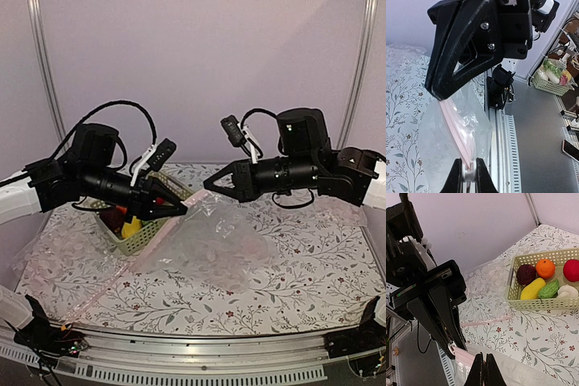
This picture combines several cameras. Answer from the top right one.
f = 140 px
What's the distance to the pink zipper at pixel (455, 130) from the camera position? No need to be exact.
The depth is 89 millimeters.
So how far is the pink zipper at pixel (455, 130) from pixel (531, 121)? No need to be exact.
Roughly 572 millimeters in a straight line.
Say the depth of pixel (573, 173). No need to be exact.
About 472 millimeters.
